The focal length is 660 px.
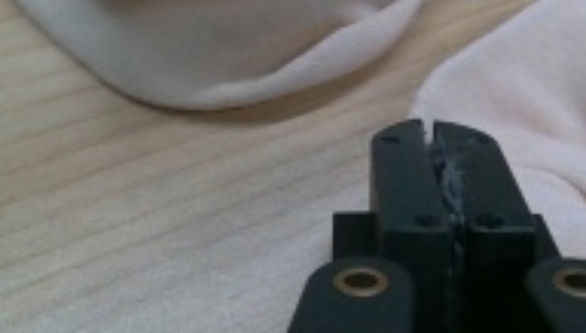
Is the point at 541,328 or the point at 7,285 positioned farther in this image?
the point at 7,285

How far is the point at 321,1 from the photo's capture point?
0.387 ft

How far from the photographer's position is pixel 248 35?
0.381 feet

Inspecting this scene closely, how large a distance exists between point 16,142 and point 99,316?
34 millimetres

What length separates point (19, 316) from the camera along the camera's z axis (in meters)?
0.101

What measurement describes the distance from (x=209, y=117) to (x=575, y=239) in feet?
0.216

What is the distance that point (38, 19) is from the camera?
12.8 centimetres

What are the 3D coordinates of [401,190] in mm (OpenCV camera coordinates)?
(14, 3, 84)

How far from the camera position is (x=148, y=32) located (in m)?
0.117

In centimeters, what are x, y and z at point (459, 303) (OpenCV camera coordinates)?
(2.0, 1.6, 7.7)

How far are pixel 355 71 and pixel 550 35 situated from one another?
37mm

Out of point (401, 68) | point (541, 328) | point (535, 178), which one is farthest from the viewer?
point (401, 68)

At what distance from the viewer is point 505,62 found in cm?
11.6

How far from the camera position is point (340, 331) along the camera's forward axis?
2.50 inches

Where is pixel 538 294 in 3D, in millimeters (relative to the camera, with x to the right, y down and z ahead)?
(26, 13, 67)

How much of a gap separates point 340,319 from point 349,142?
0.059 meters

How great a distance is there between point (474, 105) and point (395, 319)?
0.059 metres

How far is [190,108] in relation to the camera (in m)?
0.121

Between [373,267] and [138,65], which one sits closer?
[373,267]

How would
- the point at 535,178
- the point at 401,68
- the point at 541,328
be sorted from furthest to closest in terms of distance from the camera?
the point at 401,68, the point at 535,178, the point at 541,328

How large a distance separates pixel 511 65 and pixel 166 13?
0.199 feet

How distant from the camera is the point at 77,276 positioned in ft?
0.344

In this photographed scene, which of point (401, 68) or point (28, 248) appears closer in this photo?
point (28, 248)
